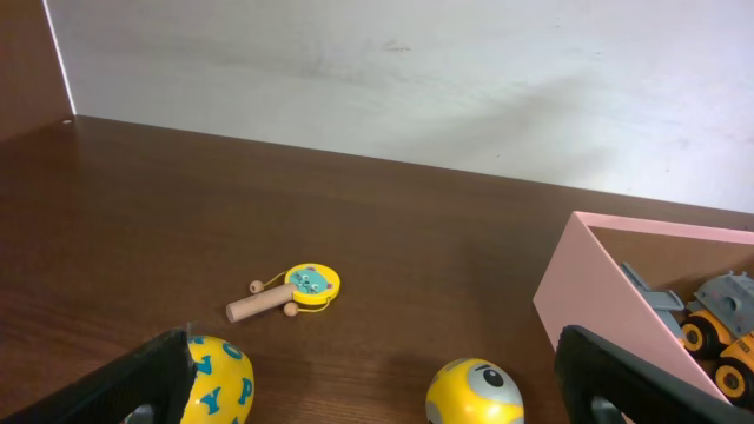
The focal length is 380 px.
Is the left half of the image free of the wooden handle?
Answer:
no
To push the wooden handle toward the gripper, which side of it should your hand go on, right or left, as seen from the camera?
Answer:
left
